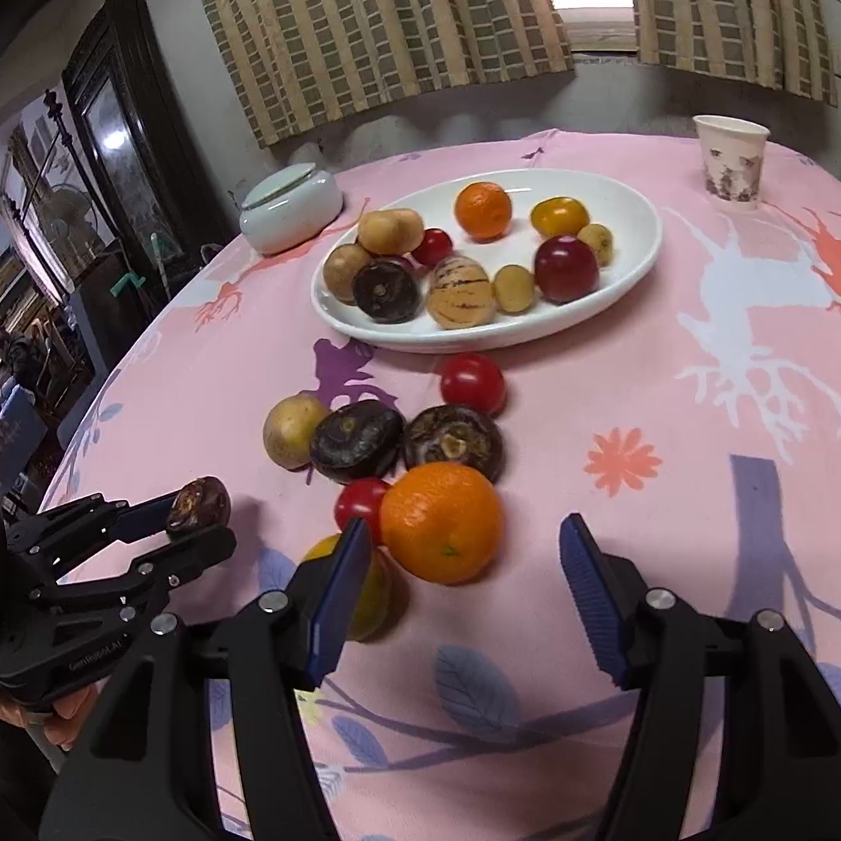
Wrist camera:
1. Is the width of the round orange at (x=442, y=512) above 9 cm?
no
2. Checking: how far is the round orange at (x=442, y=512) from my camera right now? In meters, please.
Close to 0.133 m.
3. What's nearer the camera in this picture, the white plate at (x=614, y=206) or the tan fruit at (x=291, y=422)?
Looks like the tan fruit.
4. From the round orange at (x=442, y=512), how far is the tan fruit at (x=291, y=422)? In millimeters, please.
Roughly 106 mm.
